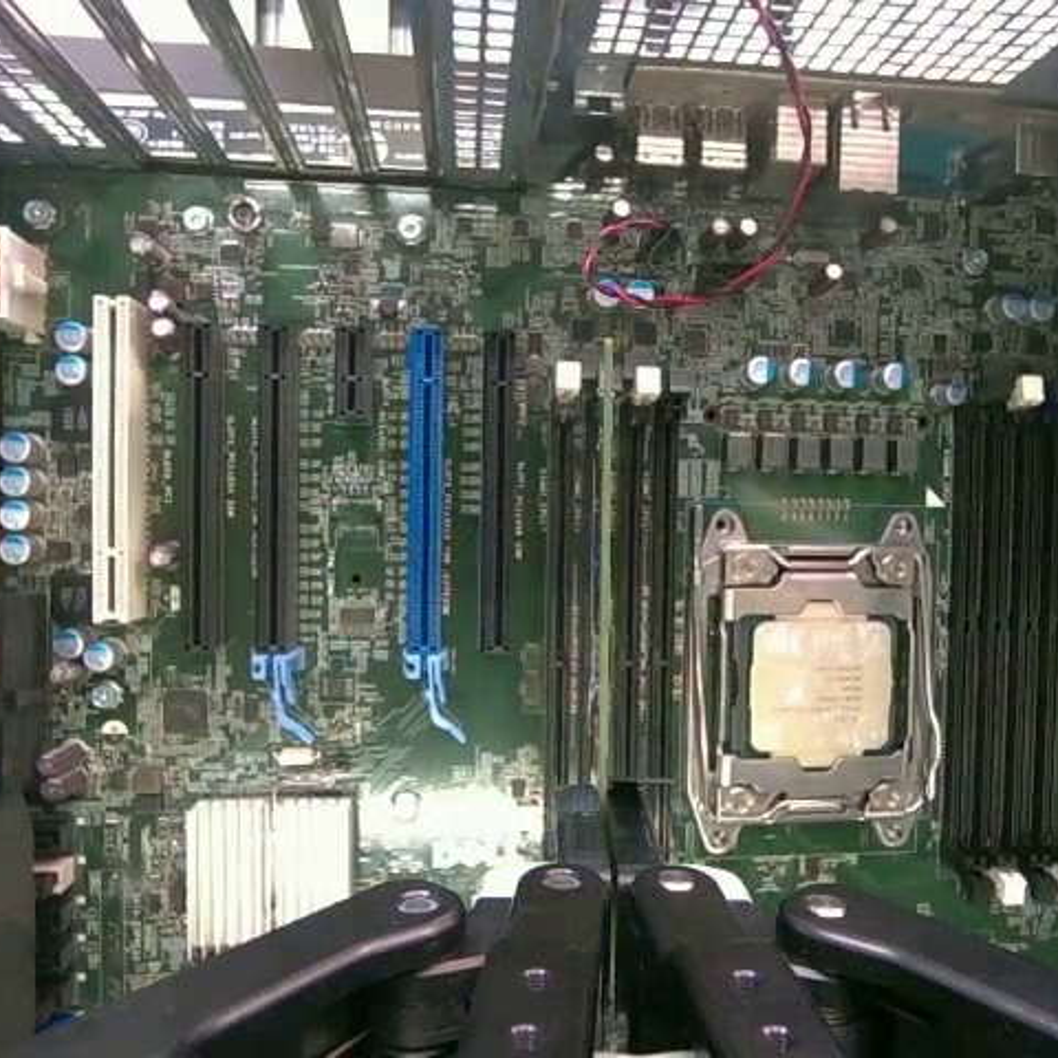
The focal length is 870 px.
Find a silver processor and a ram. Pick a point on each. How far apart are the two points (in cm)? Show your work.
Silver processor: at (823, 691), depth ≈ 25.6 cm
Ram: at (609, 571), depth ≈ 24.5 cm
Gap across the image ≈ 7.3 cm
Depth gap = 25.6 - 24.5 = 1.1 cm
Straight-line distance = √(gap across the image² + depth gap²) = √(7.3² + 1.1²) = 7.4 cm
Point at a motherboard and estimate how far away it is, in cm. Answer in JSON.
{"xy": [355, 571], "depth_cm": 24.7}
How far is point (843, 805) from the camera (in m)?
0.26
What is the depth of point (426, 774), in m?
0.25
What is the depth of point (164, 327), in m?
0.23
